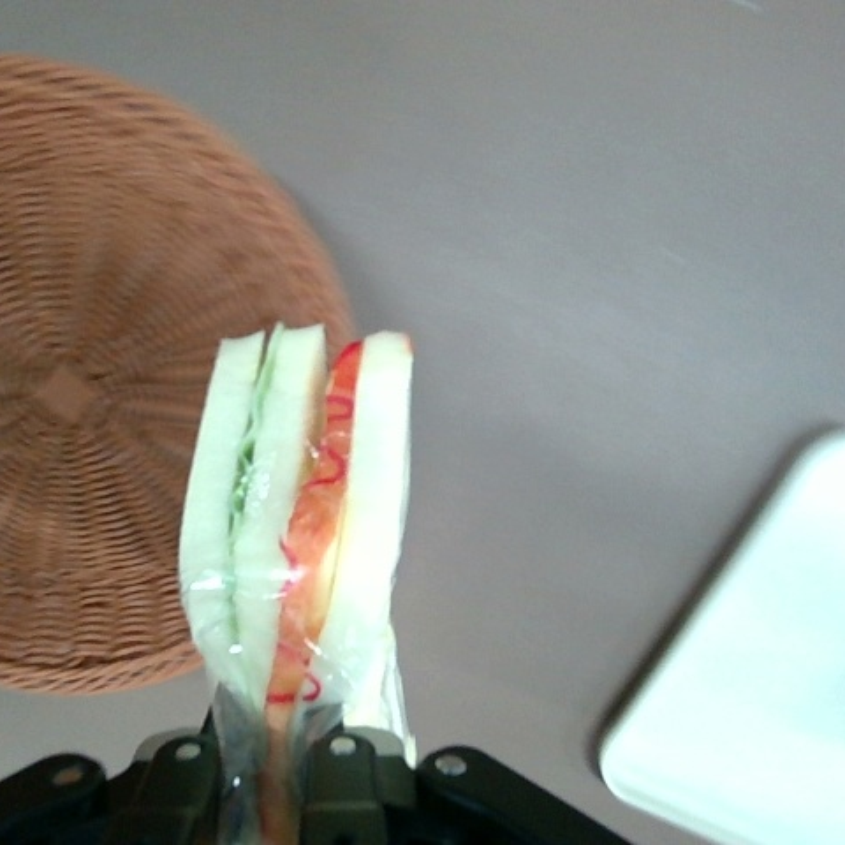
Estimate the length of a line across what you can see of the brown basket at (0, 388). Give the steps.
Physical size ≈ 29.5 cm
Opposite edges: (80, 69), (80, 692)
Size in pixels = 692 − 69 = 623 px
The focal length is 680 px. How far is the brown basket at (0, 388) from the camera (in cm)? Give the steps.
Distance = focal length × physical size / size in pixels = 680 × 29.5 / 623 = 32.2 cm
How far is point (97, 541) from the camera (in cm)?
37.1
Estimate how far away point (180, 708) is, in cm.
41.1
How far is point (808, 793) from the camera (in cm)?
44.0
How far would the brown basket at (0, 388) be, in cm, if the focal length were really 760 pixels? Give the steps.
Distance = focal length × physical size / size in pixels = 760 × 29.5 / 623 = 36.0 cm
